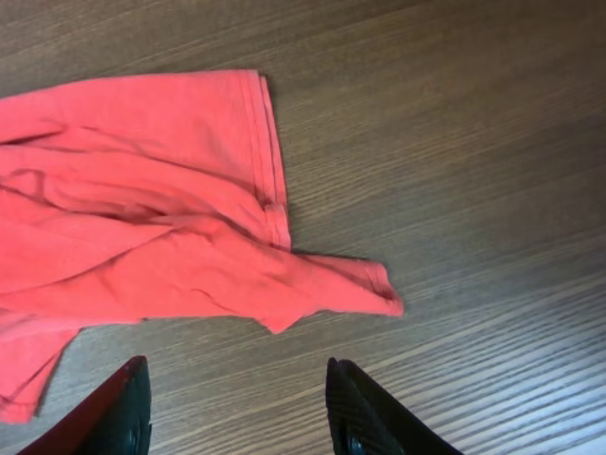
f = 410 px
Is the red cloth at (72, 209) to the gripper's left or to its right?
Left, that's it.
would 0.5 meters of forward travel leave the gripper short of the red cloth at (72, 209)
Nope.
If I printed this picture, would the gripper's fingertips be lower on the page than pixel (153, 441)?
Nope.
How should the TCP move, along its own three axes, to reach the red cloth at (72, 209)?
The gripper should go 0.140 meters to the left, 0.051 meters down and 0.228 meters forward.
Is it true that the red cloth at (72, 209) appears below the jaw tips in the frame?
Nope.
